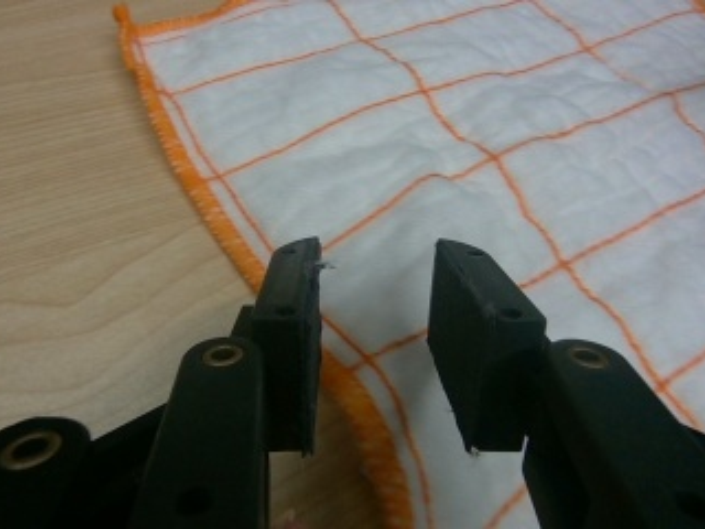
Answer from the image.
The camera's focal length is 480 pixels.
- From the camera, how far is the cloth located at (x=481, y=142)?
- approx. 187 mm
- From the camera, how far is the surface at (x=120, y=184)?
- approx. 158 mm
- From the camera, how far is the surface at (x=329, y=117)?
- approx. 185 mm
